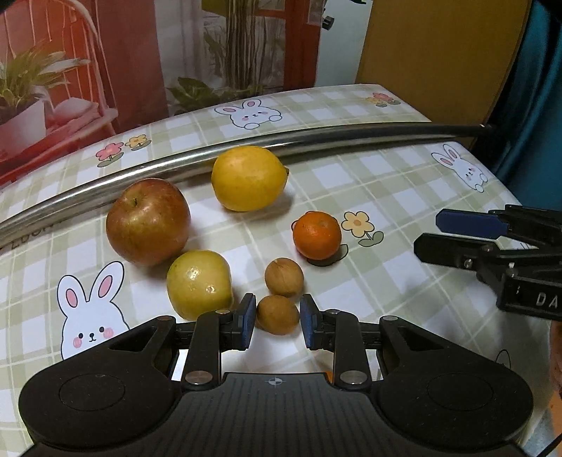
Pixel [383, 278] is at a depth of 20.2 cm.
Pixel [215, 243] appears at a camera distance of 21.2 cm.
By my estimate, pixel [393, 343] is 7.6 cm from the camera.
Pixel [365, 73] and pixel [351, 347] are 58.6 cm apart.
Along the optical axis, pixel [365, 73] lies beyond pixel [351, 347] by 39.6 cm.
